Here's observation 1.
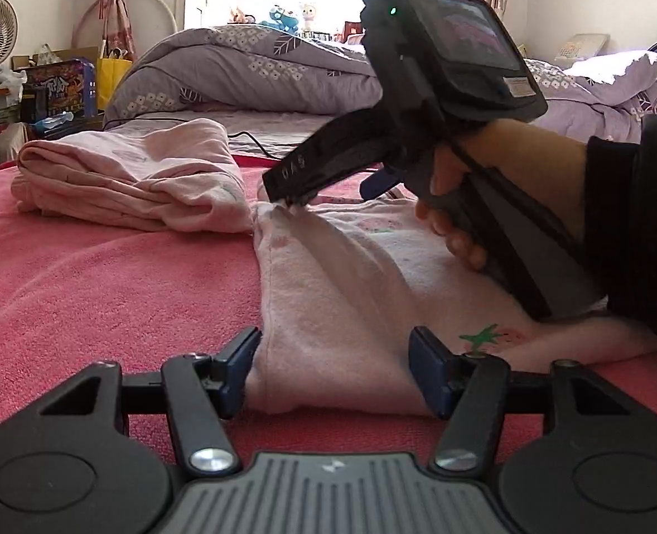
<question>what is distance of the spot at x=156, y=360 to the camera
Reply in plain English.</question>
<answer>Roughly 5.8 in from the viewpoint.</answer>
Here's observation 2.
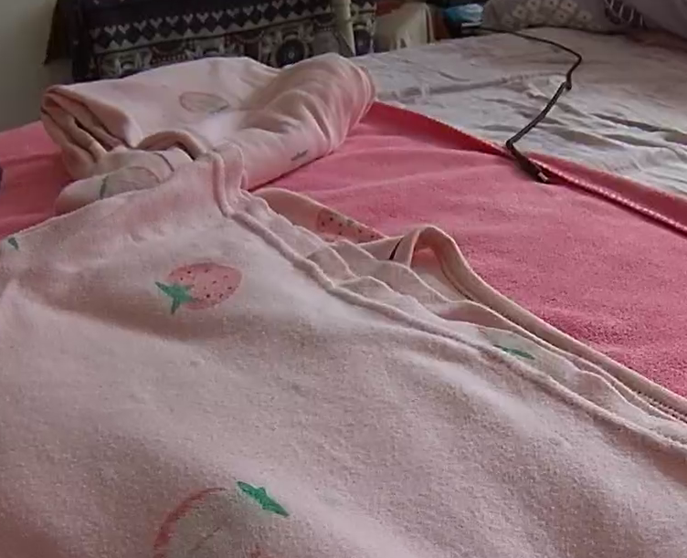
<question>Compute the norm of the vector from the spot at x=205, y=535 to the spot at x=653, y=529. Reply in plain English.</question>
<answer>Just about 4.2 in.</answer>
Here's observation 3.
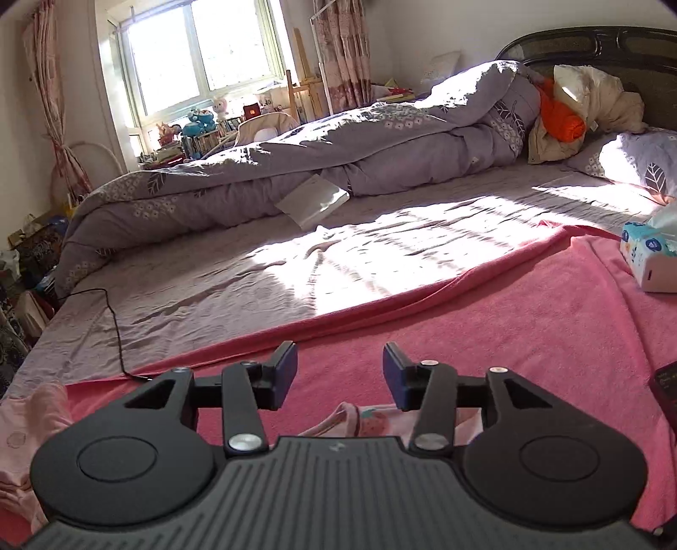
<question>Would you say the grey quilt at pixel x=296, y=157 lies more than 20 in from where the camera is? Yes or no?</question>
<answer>Yes.</answer>
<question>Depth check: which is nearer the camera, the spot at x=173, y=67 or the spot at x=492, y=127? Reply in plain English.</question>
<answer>Looks like the spot at x=492, y=127.</answer>
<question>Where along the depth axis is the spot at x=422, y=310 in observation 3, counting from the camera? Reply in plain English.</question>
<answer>It's roughly 14.4 in from the lens.</answer>
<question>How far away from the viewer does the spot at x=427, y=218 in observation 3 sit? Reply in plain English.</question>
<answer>Around 24.4 in.</answer>
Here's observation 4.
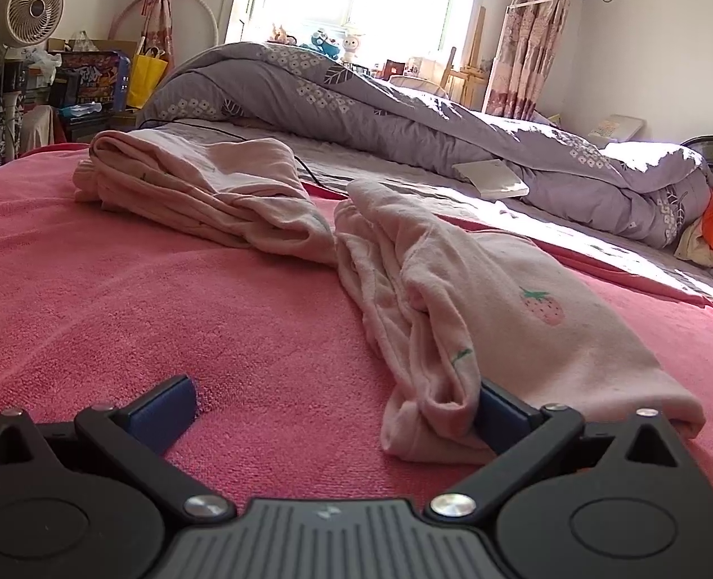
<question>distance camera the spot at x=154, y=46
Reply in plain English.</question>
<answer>Somewhere near 75.6 in.</answer>
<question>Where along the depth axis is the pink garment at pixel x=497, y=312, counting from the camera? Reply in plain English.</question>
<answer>7.4 in or so.</answer>
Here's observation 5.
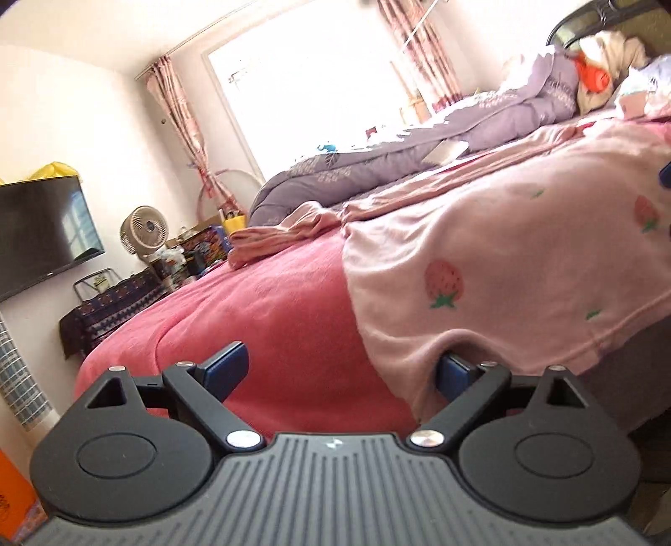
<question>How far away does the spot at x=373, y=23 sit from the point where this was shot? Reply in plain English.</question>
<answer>Somewhere near 86.6 in.</answer>
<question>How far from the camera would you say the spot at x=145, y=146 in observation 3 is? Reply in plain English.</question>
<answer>About 92.4 in.</answer>
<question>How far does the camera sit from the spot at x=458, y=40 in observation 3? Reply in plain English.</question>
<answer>Maybe 53.8 in.</answer>
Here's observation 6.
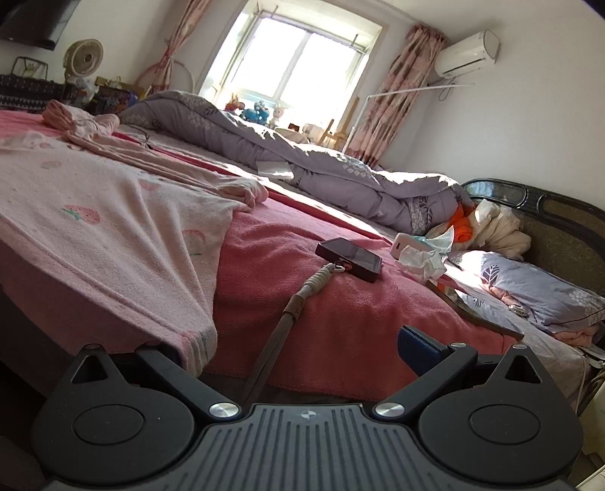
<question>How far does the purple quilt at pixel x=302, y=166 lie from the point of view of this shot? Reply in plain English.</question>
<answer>About 46.5 in.</answer>
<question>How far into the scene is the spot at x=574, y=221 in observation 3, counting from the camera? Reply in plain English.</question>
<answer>Depth: 19.0 in.</answer>
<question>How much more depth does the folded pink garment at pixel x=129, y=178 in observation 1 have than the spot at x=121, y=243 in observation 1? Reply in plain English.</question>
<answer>Estimated 1.8 in.</answer>
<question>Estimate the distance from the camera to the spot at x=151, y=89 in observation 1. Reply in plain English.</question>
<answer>Looks like 35.6 in.</answer>
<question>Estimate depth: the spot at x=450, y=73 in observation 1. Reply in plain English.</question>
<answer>About 5.8 in.</answer>
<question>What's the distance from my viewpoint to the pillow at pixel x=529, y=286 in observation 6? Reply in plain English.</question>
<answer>The camera is 25.5 in from the pillow at pixel x=529, y=286 in observation 6.</answer>
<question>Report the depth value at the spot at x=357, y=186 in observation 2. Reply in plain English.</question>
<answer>15.1 in or so.</answer>
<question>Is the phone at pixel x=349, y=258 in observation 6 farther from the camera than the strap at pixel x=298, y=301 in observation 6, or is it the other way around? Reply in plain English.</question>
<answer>That's the phone.</answer>
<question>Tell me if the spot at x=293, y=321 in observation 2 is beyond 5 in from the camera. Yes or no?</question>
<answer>Yes.</answer>
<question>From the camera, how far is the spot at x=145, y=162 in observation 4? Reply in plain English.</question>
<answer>The depth is 10.4 in.</answer>
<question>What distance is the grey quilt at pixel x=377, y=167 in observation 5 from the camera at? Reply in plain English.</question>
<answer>Close to 45.9 in.</answer>
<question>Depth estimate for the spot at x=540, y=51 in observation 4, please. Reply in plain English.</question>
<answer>Its depth is about 80.2 in.</answer>
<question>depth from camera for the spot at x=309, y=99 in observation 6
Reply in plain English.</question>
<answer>The spot at x=309, y=99 in observation 6 sits about 118.6 in away.</answer>
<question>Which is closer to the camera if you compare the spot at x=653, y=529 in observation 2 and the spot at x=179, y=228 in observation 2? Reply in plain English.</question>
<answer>The spot at x=653, y=529 in observation 2 is nearer.</answer>
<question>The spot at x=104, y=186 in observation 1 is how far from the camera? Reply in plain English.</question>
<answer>The spot at x=104, y=186 in observation 1 sits about 10.6 in away.</answer>
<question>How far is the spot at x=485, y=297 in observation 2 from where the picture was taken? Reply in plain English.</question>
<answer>About 10.0 in from the camera.</answer>
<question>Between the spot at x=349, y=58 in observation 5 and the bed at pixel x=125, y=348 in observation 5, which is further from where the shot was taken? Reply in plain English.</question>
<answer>That's the spot at x=349, y=58 in observation 5.</answer>
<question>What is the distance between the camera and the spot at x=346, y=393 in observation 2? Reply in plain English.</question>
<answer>7.6 in from the camera.</answer>
